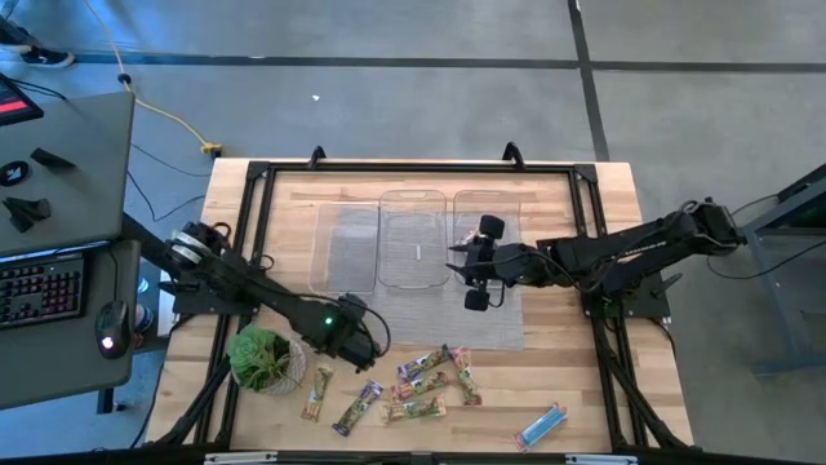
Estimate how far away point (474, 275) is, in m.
0.747
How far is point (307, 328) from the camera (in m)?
0.698
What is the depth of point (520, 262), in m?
0.681
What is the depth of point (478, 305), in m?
0.791
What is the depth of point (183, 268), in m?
0.652
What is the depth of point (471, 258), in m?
0.754
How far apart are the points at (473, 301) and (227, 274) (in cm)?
43.5
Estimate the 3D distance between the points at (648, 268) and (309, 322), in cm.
66.9
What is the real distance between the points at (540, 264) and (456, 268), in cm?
19.3
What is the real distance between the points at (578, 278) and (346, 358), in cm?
44.3
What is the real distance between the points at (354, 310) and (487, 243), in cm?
31.1
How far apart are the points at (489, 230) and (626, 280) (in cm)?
33.5
